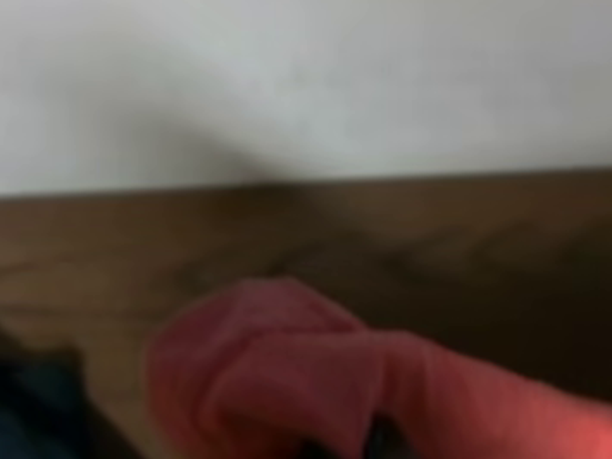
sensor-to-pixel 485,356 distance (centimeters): 49.7
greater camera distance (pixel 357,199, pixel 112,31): pixel 357,199
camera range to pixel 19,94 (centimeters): 45.5
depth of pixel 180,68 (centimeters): 44.6
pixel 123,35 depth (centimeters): 41.5
